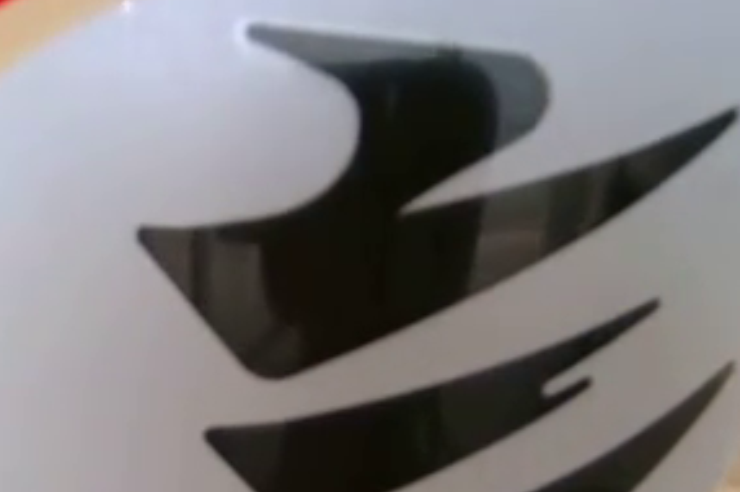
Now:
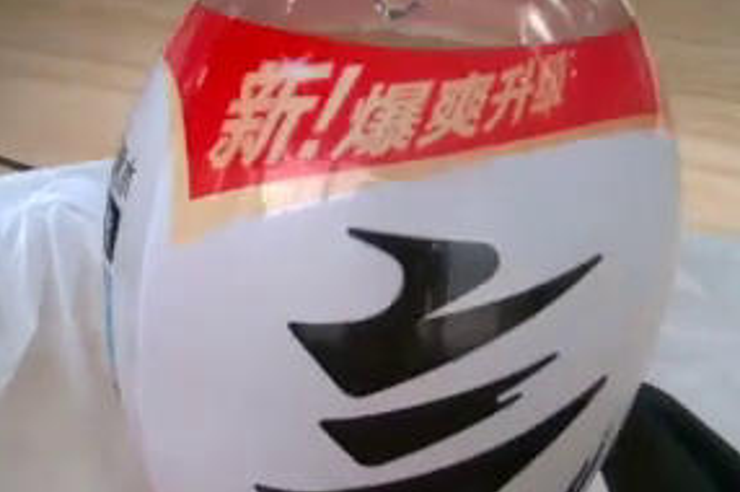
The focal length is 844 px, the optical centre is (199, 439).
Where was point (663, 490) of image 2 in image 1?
on the gripper
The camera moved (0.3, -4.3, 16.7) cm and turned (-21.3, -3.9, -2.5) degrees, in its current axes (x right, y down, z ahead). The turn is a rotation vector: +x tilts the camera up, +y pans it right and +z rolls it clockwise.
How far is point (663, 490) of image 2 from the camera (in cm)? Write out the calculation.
Same point in image 1: it moves with the camera, so can't triangulate
Estimated depth ≈ 10.1 cm
